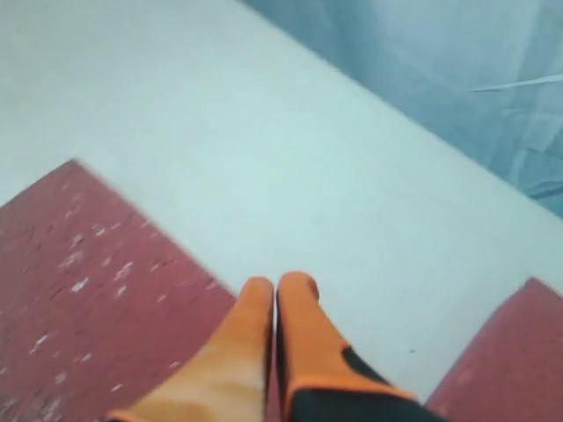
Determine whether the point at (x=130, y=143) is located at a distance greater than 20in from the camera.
No.

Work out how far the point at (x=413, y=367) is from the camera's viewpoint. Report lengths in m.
0.217m.

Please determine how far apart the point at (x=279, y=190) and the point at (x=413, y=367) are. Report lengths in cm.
12.9cm.

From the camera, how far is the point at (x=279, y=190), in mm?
283mm.

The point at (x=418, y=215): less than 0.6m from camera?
Yes.

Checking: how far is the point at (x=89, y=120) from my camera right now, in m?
0.324m.

